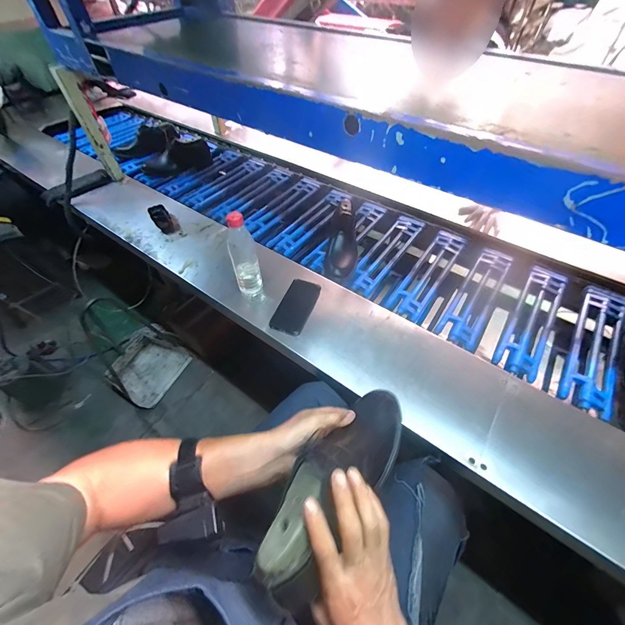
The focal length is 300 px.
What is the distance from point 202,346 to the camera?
1.593m

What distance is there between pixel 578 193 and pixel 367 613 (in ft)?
1.681

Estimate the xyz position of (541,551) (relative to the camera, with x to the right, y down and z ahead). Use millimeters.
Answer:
(988, 1031, 1289)

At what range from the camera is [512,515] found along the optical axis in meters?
1.444

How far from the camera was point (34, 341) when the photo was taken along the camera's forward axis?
62.40 inches

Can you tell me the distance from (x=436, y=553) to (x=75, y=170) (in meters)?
1.678

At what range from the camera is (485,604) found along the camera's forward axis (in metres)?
1.038

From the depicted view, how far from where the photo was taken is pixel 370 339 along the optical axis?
70.9 cm

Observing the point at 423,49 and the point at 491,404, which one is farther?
the point at 423,49

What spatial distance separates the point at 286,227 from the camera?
108.1cm

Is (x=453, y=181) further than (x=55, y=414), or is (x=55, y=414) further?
(x=55, y=414)

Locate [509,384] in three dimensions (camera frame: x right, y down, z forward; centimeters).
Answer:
(42.8, 15.6, 65.0)

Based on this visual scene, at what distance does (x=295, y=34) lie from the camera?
1.312 meters

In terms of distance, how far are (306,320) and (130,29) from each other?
40.47 inches

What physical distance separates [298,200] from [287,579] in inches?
45.73

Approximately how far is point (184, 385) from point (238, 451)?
130.6cm

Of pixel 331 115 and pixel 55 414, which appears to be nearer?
pixel 331 115

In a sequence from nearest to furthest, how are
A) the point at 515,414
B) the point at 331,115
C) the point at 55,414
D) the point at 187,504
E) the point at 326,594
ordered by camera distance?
the point at 326,594
the point at 187,504
the point at 331,115
the point at 515,414
the point at 55,414

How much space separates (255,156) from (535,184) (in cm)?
132.6

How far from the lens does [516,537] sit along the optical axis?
4.590 ft

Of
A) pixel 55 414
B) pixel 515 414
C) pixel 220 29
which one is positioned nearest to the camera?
pixel 515 414

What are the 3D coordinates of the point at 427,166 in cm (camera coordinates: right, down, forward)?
(17.3, -22.1, 45.1)

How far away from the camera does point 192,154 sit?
1349 millimetres
